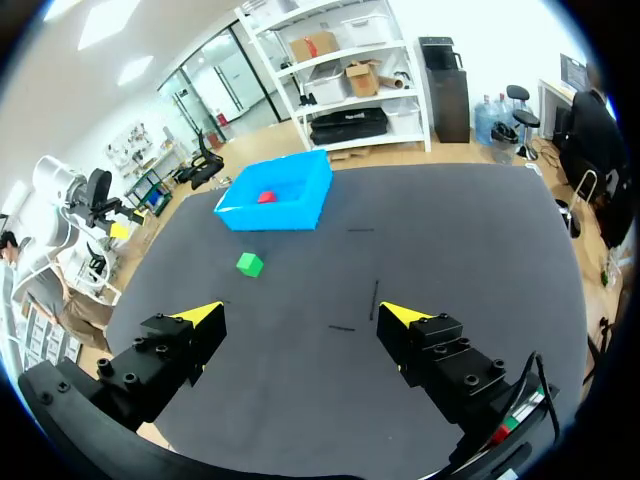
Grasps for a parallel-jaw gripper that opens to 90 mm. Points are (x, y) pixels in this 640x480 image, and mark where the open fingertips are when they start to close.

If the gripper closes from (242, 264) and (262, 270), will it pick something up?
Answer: Yes

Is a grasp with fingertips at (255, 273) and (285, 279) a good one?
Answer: No

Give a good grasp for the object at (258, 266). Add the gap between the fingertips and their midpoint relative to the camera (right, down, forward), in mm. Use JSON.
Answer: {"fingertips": [[237, 284], [266, 249]], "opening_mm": 84, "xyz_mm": [-103, 62, 373]}

